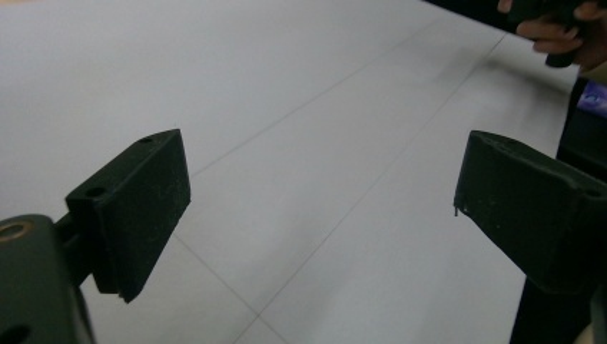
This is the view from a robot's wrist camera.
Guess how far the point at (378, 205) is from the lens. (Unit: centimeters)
21.3 centimeters.
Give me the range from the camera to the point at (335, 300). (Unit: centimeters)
16.3 centimeters.
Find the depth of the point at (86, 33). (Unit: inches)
11.7 inches.
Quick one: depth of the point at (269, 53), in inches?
12.9 inches.
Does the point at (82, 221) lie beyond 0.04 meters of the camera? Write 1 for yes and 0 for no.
1
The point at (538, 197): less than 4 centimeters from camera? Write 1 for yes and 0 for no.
0
